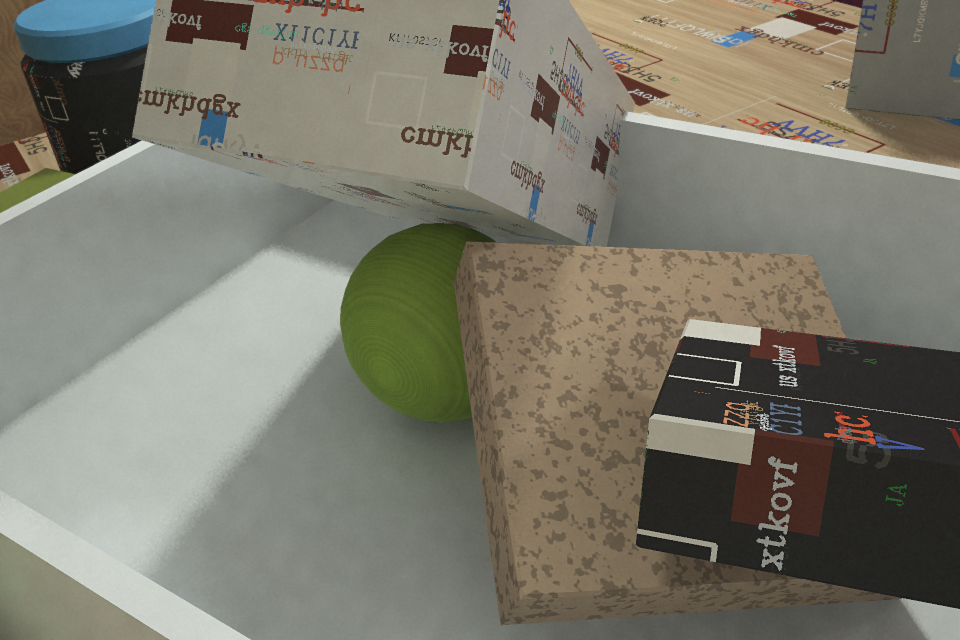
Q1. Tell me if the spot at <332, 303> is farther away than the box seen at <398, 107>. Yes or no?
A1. Yes.

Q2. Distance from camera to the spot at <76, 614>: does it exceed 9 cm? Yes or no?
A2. Yes.

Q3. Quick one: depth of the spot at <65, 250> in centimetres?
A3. Approx. 35.1 cm.

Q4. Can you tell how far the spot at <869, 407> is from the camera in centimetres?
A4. Approx. 18.1 cm.

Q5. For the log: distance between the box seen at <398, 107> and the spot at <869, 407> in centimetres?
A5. Approx. 12.5 cm.

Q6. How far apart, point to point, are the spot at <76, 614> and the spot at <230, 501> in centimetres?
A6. Approx. 10.1 cm.

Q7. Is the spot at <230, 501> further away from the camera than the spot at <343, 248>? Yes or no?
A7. No.

